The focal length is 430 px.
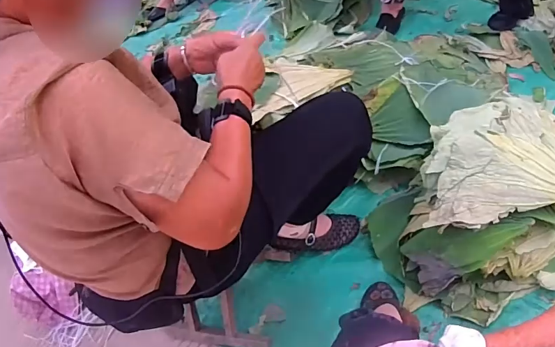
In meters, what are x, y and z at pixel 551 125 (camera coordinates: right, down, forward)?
(0.644, -0.131, 0.869)

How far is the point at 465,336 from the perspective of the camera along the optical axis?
0.361 metres

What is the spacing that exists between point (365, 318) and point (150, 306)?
1.266 feet

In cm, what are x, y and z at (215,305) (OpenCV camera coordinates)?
(-17.1, 33.1, 107.0)

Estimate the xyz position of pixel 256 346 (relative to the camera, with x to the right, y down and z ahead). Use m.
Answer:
(-0.063, 0.389, 0.930)

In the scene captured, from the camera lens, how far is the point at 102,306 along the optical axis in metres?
0.660

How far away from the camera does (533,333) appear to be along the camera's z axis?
1.088ft

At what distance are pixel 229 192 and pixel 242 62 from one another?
234 millimetres

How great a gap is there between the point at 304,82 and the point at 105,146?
2.010ft

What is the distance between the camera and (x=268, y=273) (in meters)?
1.077

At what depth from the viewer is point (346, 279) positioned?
989 mm

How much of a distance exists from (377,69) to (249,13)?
3.951ft

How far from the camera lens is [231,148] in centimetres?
59.0

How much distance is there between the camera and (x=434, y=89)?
1.224 meters

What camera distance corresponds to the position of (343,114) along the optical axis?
78.3 centimetres

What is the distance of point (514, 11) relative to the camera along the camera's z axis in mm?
1398

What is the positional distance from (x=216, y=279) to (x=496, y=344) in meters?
0.439
